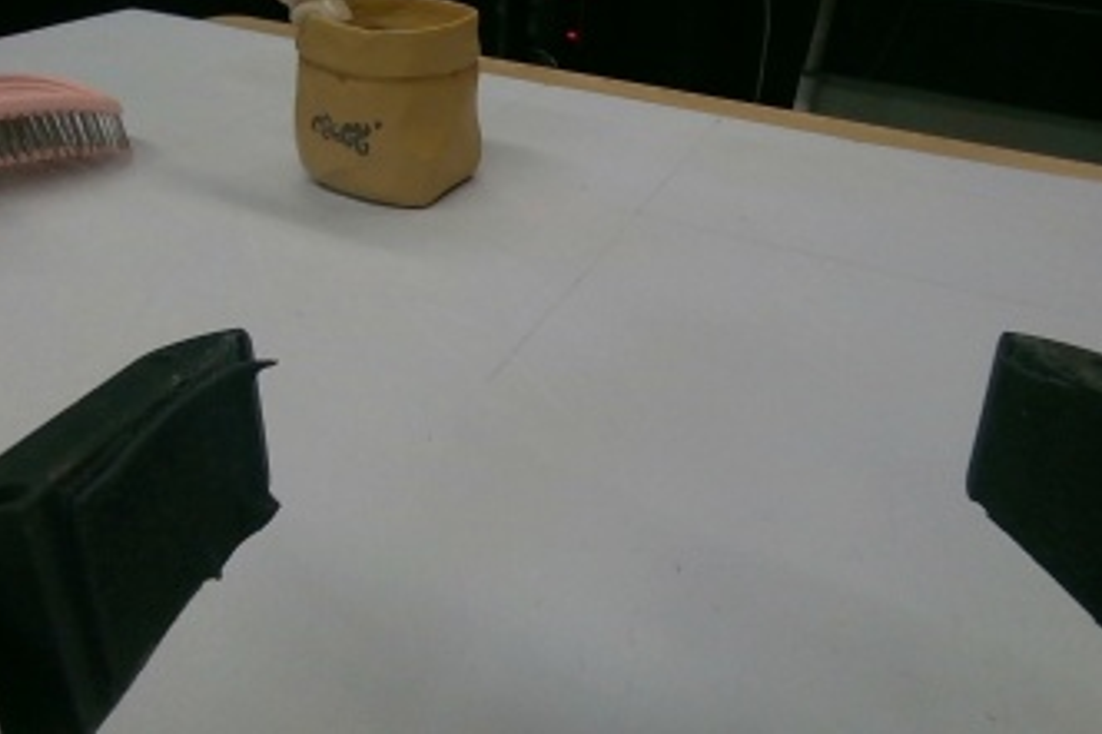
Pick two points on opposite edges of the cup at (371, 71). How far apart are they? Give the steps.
Real span ≈ 8.0 cm
Endpoints: (296, 85), (479, 52)
Span in pixels = √((479 - 296)² + (85 - 52)²) = 186 px
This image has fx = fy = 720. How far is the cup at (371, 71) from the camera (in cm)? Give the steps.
Depth = focal length · real span / span in pixels = 720 · 8.0 / 186 = 31.0 cm
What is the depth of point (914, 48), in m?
1.513
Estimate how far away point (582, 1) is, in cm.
201.6
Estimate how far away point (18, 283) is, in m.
0.264
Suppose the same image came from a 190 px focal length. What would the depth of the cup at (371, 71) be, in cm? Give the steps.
Depth = focal length · real span / span in pixels = 190 · 8.0 / 186 = 8.2 cm
